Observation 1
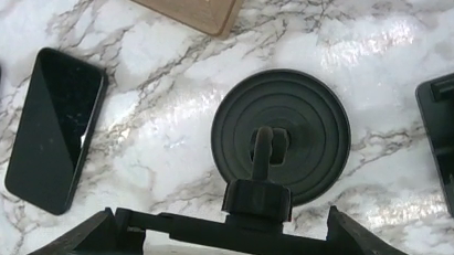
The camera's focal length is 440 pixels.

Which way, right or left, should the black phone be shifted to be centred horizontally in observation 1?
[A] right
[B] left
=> A
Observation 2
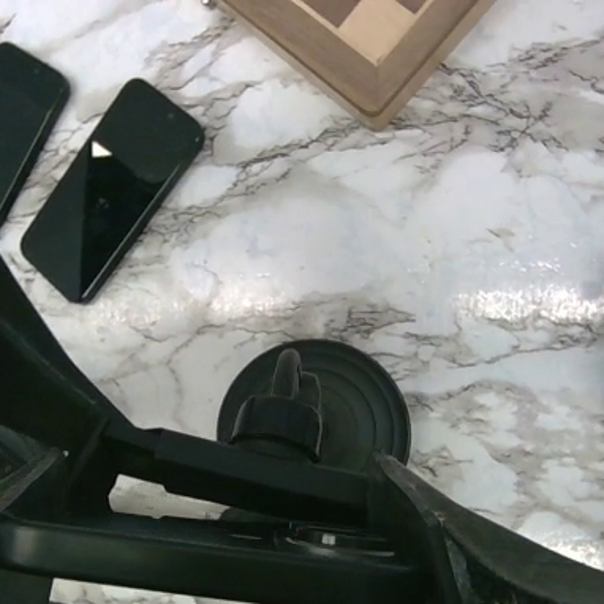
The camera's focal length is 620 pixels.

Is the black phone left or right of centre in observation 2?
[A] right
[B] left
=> B
